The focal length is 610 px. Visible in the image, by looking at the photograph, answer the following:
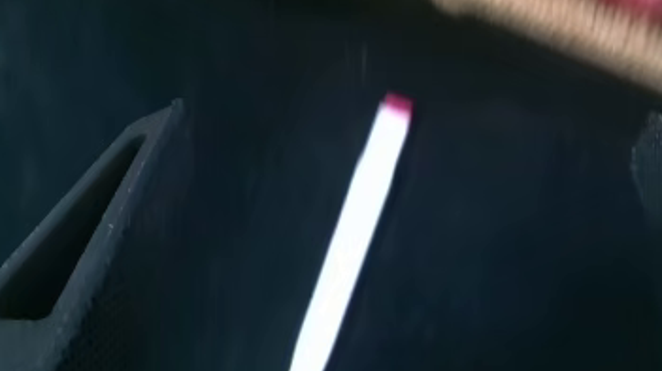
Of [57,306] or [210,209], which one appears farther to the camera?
[210,209]

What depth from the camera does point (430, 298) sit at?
11.03 inches

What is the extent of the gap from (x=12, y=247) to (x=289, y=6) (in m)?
0.161

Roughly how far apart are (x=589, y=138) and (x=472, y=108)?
0.177 feet

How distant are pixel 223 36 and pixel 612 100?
0.167 metres

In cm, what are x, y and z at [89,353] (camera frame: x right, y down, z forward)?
(-3.2, 2.2, 8.3)

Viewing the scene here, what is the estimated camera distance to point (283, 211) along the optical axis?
0.271m

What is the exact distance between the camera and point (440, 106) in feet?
0.845

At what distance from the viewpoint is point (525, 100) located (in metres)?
0.256

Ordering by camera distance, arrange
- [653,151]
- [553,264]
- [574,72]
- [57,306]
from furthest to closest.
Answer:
[553,264] > [574,72] > [653,151] > [57,306]

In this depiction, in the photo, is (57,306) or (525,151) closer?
(57,306)

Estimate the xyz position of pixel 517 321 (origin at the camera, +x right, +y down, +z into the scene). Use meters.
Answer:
(0.087, 0.063, 0.282)

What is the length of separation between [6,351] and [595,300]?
0.856 ft

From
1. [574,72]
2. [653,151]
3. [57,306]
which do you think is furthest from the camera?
[574,72]

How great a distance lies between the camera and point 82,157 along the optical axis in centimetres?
26.6

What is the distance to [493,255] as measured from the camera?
0.274 meters

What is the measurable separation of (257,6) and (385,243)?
0.115m

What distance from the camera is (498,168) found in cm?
26.4

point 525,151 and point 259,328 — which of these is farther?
point 259,328

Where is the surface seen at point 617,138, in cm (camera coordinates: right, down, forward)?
(12.6, -2.1, 26.0)

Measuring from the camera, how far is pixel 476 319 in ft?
0.927

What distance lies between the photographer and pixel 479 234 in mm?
272

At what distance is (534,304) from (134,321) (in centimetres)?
22.4
